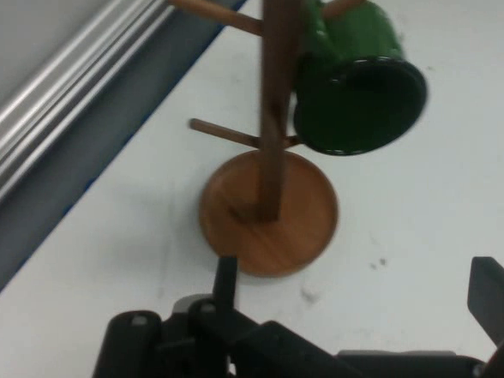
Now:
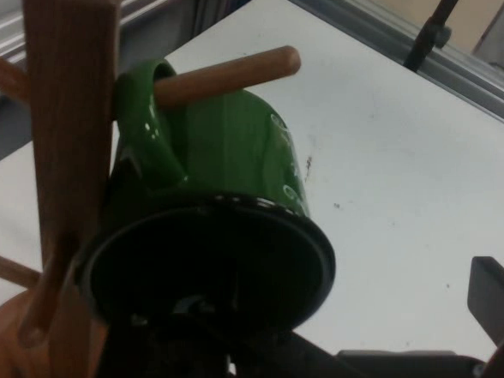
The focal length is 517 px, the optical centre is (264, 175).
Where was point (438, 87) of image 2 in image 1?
out of view
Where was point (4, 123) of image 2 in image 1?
[153, 59]
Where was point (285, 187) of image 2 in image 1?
[392, 49]
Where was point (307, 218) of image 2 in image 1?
[407, 63]
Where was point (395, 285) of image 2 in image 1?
[484, 119]
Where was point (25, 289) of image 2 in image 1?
[220, 164]
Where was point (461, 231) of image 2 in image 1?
out of view
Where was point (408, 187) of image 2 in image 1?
[488, 38]
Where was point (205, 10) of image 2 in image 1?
out of view
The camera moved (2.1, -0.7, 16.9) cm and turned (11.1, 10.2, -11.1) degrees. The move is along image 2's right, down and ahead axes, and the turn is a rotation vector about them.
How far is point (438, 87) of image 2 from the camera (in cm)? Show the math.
Match in image 1: out of view, so can't triangulate
Estimated depth ≈ 76.0 cm
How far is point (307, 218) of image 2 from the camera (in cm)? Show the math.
Match in image 1: (407, 63)
Lens distortion: small
Without the rotation = (407, 63) rotated by (-11.1, -10.2, 11.1) degrees = (319, 186)
Parallax in y = 186 - 218 = -32 px
Pixels from centre = 186 - 175 = 11 px
Depth = (focal length * move down - pixels from centre * move ahead) / parallax = (517 * (-0.7) - 11 * 16.9) / (-32) = (-361.9 - 185.9) / (-32) = -547.8 / (-32) = 17.1 cm
